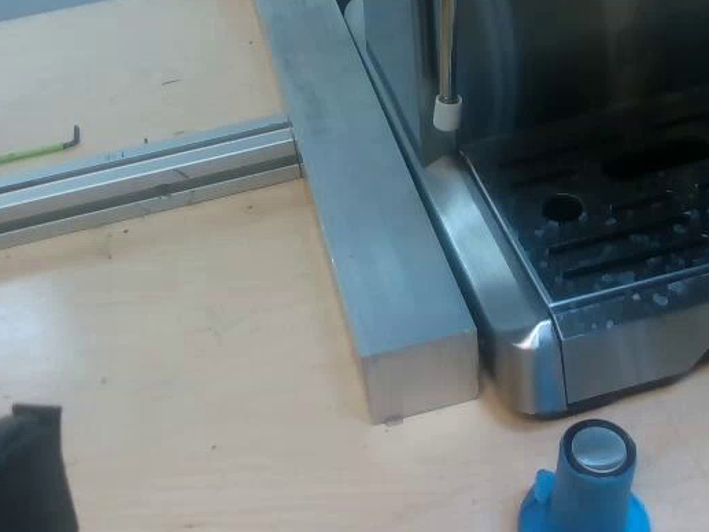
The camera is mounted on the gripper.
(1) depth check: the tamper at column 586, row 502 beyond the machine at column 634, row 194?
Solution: no
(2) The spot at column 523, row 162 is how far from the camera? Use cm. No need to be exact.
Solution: 40 centimetres
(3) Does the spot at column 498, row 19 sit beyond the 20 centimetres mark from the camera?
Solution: yes
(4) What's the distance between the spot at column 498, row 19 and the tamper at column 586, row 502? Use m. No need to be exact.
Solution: 0.21 metres
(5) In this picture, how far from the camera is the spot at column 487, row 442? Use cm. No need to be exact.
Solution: 36 centimetres
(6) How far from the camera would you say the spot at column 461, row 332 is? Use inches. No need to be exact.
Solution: 14 inches
